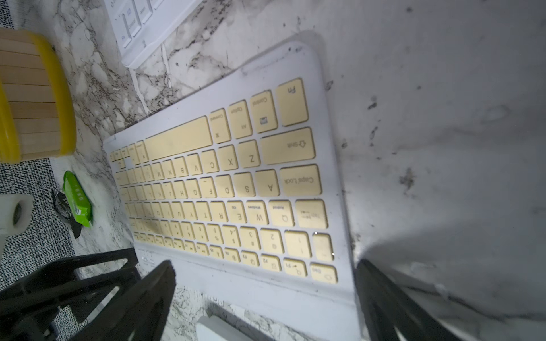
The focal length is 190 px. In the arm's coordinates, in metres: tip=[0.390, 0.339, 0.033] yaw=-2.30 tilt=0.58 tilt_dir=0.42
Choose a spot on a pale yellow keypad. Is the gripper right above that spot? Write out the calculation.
Pale yellow keypad: pixel (237, 110)
Spot straight below the gripper: (288, 249)
Gap right in the picture ≈ -0.034 m
Gap up in the picture ≈ 0.074 m
Picture right, in the arm's axes = (cos(yaw), sin(yaw)) = (cos(-2.30), sin(-2.30)) = (-0.666, -0.746)
Picture up, in the arm's axes = (-sin(yaw), cos(yaw)) = (0.746, -0.666)
Move = gap right × picture right + gap up × picture up = -0.034 × (-0.666, -0.746) + 0.074 × (0.746, -0.666) = (0.078, -0.024) m
Target = tip + move = (0.390, 0.339) + (0.078, -0.024) = (0.468, 0.315) m
Length of the move = √(0.078² + (-0.024)²) = 0.082 m
Lined up (within 0.02 m)? 0.082 ≥ 0.02, so no
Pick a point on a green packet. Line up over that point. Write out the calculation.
Green packet: pixel (78, 201)
Spot straight below the gripper: (288, 249)
Gap right in the picture ≈ -0.345 m
Gap up in the picture ≈ -0.048 m (as if seen from straight overhead; perspective puts the point's pixel above the landing spot)
Picture right, in the arm's axes = (cos(yaw), sin(yaw)) = (cos(-2.30), sin(-2.30)) = (-0.666, -0.746)
Picture up, in the arm's axes = (-sin(yaw), cos(yaw)) = (0.746, -0.666)
Move = gap right × picture right + gap up × picture up = -0.345 × (-0.666, -0.746) + (-0.048) × (0.746, -0.666) = (0.194, 0.289) m
Target = tip + move = (0.390, 0.339) + (0.194, 0.289) = (0.584, 0.628) m
Length of the move = √(0.194² + 0.289²) = 0.348 m
Lined up before moving (within 0.02 m)? 0.348 ≥ 0.02, so no
